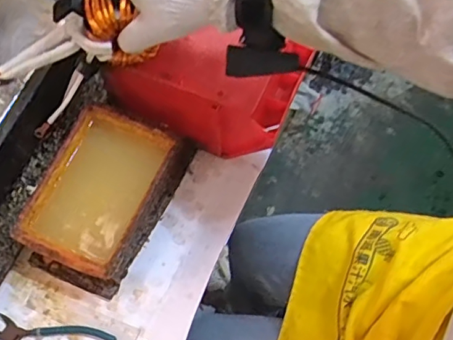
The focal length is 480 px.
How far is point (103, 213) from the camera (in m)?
0.565
